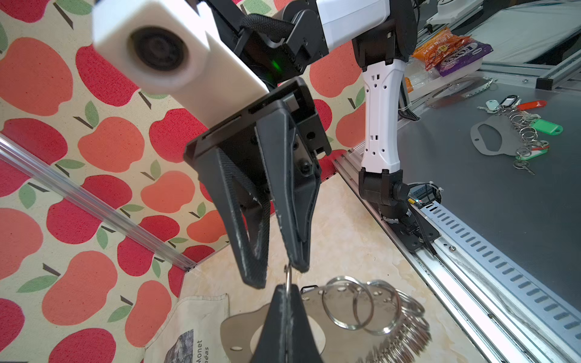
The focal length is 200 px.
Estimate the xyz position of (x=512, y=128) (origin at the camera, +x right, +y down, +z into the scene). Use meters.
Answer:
(0.537, -0.109, 0.480)

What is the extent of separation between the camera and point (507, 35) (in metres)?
0.823

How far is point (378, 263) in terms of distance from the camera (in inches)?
17.70

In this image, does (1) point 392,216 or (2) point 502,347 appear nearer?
(2) point 502,347

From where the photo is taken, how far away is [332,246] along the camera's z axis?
1.767 feet

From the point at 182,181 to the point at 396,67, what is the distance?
67.2 cm

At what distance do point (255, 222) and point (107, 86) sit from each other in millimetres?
637

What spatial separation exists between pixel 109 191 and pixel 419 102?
1095mm

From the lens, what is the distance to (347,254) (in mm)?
503

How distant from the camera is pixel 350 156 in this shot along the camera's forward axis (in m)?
0.733

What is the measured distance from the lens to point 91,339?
512 mm

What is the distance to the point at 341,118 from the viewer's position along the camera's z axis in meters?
0.700

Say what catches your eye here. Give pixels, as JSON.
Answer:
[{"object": "keyring", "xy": [235, 330]}]

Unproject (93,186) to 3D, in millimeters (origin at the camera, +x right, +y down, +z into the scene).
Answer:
(-616, 25, 649)

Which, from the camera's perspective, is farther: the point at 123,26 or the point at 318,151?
the point at 318,151

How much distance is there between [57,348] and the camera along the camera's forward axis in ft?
1.504

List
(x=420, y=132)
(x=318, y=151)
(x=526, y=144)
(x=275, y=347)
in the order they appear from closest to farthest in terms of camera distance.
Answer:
1. (x=275, y=347)
2. (x=318, y=151)
3. (x=526, y=144)
4. (x=420, y=132)

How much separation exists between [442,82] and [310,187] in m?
0.827
